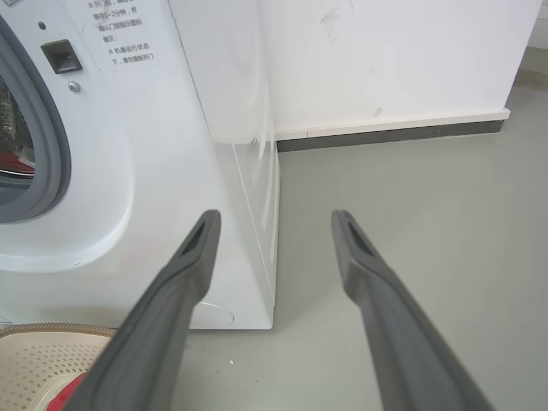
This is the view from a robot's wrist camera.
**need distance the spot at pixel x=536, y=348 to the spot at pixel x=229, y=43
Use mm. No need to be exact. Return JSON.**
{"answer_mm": 639}

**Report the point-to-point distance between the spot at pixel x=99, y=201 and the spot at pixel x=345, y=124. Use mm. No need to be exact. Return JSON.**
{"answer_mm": 729}

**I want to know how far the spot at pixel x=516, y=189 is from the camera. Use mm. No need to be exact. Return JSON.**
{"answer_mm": 678}

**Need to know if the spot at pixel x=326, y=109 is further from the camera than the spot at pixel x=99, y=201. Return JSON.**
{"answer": true}

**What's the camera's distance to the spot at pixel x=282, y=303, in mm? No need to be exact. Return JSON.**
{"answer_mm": 558}

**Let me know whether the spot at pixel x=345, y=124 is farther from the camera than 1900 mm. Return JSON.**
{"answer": false}

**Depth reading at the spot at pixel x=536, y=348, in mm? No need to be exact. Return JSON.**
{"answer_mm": 434}

